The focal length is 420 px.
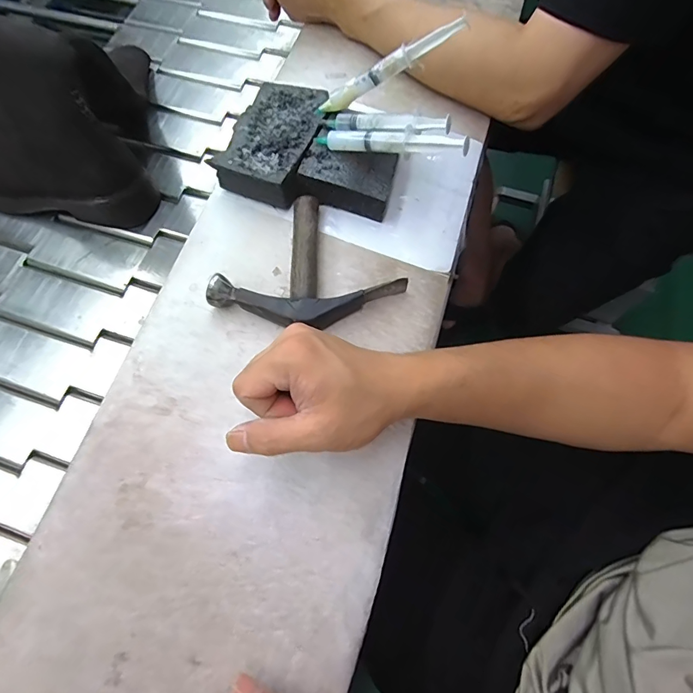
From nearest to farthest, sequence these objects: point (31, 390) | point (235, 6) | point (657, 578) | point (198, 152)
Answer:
point (657, 578), point (31, 390), point (198, 152), point (235, 6)

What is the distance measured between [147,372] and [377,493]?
0.22 m

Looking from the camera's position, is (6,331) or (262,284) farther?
(6,331)

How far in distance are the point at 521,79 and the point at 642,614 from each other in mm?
470

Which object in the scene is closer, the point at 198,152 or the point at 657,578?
the point at 657,578

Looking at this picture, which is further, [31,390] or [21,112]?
[31,390]

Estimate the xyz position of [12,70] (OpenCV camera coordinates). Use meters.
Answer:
(-0.277, -0.229, 0.348)

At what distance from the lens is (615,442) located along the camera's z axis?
345 millimetres

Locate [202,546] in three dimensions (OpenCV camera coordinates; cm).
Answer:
(-10.6, 14.7, 31.0)

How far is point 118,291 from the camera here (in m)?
0.45

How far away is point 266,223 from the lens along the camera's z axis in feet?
1.35

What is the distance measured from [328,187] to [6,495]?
15.76 inches

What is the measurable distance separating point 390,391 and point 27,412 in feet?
1.17

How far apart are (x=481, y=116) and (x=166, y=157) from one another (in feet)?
1.24

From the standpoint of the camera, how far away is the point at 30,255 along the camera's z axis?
0.47m

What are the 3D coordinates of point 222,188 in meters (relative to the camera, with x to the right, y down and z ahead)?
(-0.125, -0.159, 0.424)

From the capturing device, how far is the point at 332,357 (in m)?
0.28

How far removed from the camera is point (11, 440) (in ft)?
1.28

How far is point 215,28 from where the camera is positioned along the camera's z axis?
0.61 m

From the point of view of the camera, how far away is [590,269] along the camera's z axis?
732mm

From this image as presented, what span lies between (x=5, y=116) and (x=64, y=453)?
12.19 inches

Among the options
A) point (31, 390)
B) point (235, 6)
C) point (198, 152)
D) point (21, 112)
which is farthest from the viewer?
point (235, 6)

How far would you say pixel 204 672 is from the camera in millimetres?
279
